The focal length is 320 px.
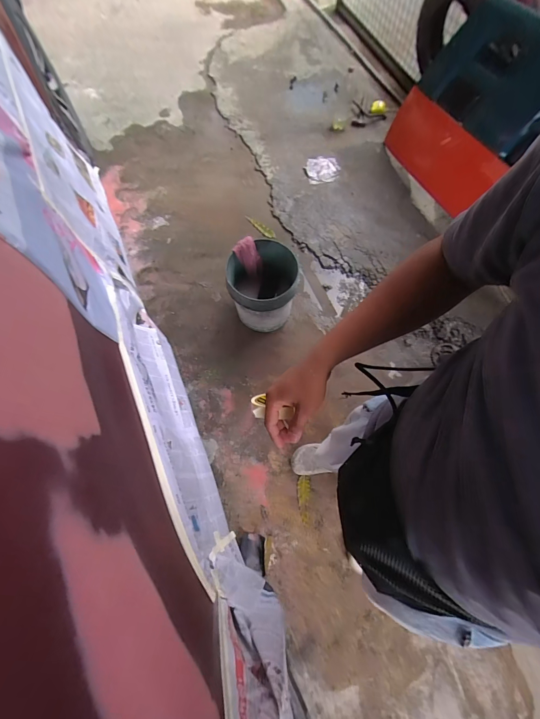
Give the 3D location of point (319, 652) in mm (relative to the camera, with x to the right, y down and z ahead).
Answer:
(176, 1046, 1137)

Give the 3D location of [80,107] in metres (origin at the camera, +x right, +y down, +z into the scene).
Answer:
(-1.267, -1.686, 2.131)

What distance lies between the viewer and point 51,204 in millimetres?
761

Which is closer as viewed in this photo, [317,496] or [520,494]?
[520,494]

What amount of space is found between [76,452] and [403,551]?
423mm

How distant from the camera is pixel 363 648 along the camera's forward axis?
1149 mm

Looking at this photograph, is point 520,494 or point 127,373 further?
point 127,373

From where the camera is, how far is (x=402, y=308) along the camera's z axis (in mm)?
425

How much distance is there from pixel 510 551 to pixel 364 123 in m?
2.717

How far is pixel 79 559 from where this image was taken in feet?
1.131

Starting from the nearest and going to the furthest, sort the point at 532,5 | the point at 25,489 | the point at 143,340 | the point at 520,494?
1. the point at 520,494
2. the point at 25,489
3. the point at 143,340
4. the point at 532,5

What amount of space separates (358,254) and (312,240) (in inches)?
10.55

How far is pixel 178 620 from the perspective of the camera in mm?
455

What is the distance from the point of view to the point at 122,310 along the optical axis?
36.16 inches

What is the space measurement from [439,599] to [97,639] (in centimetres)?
35.6

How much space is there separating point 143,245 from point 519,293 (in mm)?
1900

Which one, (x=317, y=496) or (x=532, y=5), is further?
(x=532, y=5)

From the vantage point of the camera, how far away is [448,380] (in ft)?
1.117

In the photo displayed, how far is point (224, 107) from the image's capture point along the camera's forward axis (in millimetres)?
2209

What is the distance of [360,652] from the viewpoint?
114.5cm

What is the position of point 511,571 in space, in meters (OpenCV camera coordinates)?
(0.189, 0.166, 0.250)

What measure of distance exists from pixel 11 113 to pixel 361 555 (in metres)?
1.166

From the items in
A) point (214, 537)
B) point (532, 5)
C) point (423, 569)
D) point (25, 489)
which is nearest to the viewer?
point (25, 489)
